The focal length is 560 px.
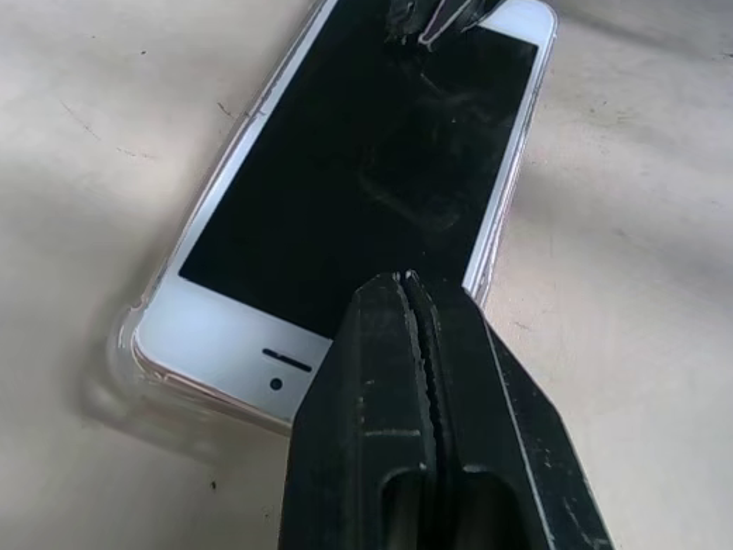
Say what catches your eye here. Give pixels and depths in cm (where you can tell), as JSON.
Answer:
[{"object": "white smartphone", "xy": [366, 173], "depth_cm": 12.0}, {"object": "clear plastic phone case", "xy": [124, 350]}]

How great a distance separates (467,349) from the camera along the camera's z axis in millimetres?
71

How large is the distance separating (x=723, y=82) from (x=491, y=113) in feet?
0.255

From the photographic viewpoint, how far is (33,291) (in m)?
0.105

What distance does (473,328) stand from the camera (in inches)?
2.95

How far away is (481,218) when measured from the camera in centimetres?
12.2

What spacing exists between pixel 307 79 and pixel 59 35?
0.199ft

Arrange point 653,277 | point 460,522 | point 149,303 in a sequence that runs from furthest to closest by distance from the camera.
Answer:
1. point 653,277
2. point 149,303
3. point 460,522

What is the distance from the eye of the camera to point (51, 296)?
10.5cm

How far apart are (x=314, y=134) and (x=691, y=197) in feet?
0.309

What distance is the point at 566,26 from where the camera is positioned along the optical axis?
0.513 ft

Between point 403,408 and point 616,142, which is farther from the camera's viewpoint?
point 616,142

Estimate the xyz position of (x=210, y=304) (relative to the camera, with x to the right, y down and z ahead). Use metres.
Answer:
(-0.029, 0.005, 0.103)

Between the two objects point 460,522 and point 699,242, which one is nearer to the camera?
point 460,522

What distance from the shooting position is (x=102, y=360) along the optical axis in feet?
0.334

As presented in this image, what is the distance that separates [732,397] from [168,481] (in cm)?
11.2

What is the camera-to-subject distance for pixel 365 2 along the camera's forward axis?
0.144 m

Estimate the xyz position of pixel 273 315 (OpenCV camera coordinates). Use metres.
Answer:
(-0.017, 0.008, 0.103)
